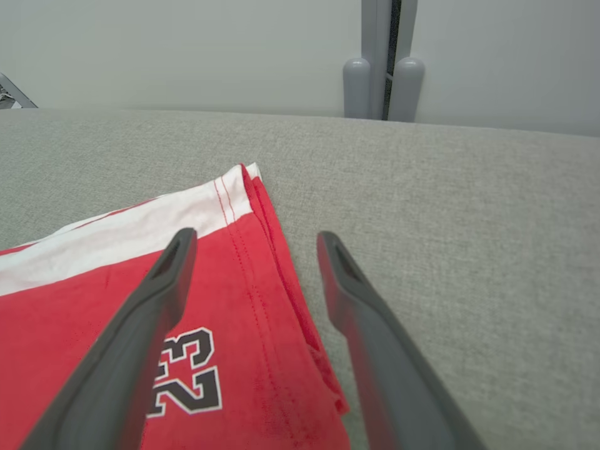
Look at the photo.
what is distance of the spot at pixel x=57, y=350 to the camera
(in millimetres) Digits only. 131
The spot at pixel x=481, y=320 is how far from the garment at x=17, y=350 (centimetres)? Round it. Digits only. 22
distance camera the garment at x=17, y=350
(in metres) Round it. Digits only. 0.13
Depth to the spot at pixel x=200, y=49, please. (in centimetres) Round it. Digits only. 49
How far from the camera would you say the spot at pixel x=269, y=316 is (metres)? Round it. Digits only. 0.14
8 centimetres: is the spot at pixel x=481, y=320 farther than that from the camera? yes
